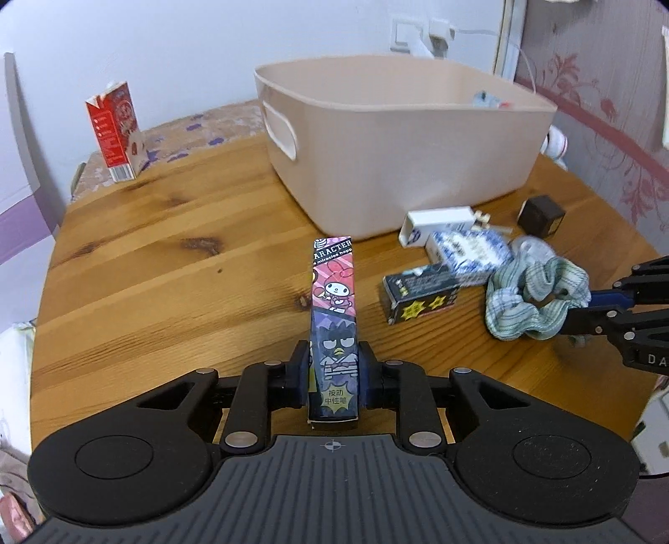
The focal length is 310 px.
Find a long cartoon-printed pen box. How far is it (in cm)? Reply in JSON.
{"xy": [333, 365], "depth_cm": 12.2}
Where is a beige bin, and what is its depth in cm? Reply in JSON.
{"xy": [372, 138], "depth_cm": 17.3}
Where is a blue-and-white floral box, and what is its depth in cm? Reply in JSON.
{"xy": [472, 254], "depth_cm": 21.9}
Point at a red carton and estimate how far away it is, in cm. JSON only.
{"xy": [119, 137], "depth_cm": 29.2}
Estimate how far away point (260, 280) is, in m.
0.230
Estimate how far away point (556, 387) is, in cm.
16.7
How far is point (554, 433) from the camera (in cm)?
5.2
